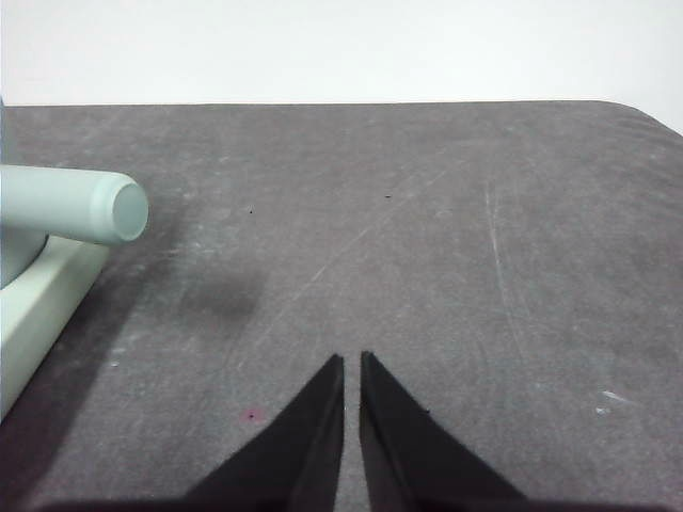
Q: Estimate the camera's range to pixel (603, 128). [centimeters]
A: It's roughly 61.4 centimeters from the lens.
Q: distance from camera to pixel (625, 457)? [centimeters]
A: It's roughly 23.1 centimeters from the lens.
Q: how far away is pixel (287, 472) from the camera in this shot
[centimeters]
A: That's 7.2 centimeters.
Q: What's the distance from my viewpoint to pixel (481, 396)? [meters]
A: Around 0.260 meters.
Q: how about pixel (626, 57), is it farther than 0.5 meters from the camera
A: Yes.
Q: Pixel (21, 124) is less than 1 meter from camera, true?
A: Yes.
